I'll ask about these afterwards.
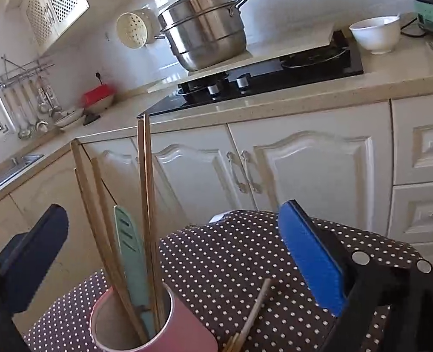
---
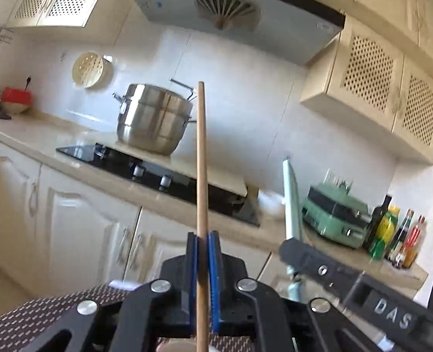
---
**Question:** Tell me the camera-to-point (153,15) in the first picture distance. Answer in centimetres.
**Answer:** 116.6 centimeters.

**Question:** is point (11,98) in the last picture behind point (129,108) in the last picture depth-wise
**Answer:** Yes.

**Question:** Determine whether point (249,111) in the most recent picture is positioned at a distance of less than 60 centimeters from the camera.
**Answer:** No.

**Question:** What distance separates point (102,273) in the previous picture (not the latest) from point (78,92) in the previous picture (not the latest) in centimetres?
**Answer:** 163.9 centimeters.

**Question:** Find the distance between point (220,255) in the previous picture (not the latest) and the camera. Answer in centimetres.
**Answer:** 36.7 centimeters.

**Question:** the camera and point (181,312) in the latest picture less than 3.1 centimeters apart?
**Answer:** No.

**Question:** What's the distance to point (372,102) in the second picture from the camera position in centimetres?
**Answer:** 83.5 centimeters.

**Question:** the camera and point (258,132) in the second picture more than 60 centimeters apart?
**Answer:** Yes.

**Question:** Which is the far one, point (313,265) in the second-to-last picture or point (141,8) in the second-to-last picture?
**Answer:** Point (141,8) in the second-to-last picture.

